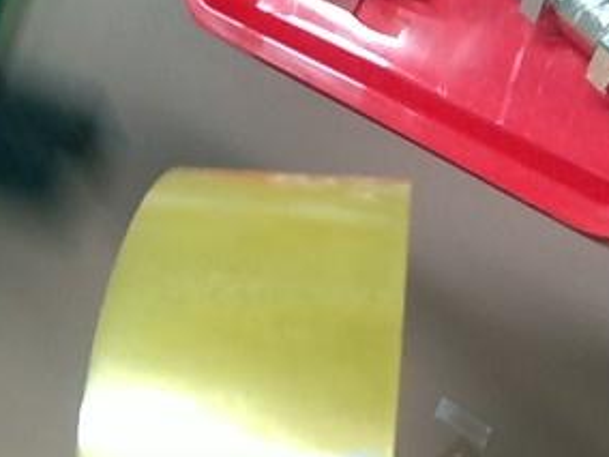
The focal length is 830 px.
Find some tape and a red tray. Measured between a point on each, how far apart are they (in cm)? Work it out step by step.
Tape: at (239, 415), depth ≈ 12.3 cm
Red tray: at (442, 61), depth ≈ 43.2 cm
Gap across the image ≈ 15.0 cm
Depth gap = 43.2 - 12.3 = 30.9 cm
Straight-line distance = √(gap across the image² + depth gap²) = √(15.0² + 30.9²) = 34.3 cm
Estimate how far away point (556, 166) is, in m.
0.39
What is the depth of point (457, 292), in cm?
42.3
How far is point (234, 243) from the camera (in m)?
0.14
